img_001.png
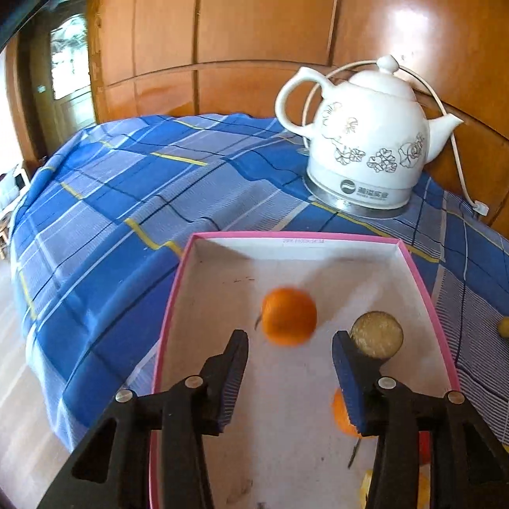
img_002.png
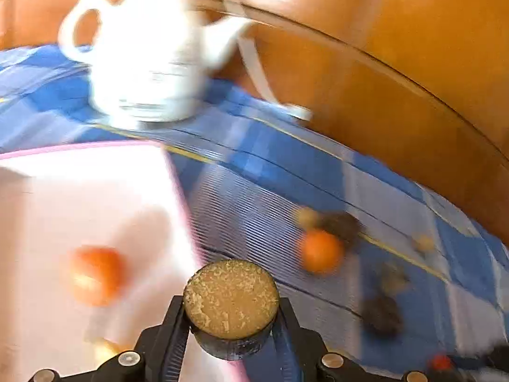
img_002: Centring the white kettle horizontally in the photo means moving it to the right.
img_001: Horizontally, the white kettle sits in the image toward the right.
